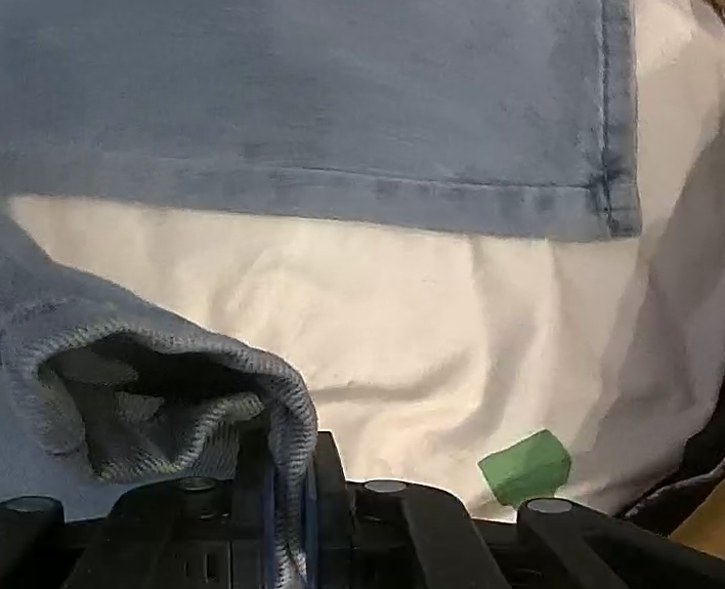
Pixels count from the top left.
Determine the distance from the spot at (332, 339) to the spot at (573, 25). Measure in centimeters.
20.0 centimeters
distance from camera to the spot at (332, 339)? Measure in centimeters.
33.4 centimeters
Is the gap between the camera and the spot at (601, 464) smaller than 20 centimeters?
nope
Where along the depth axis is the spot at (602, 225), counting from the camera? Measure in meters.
0.350 meters
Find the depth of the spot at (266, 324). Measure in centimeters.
33.1 centimeters
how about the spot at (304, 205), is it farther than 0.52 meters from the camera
nope
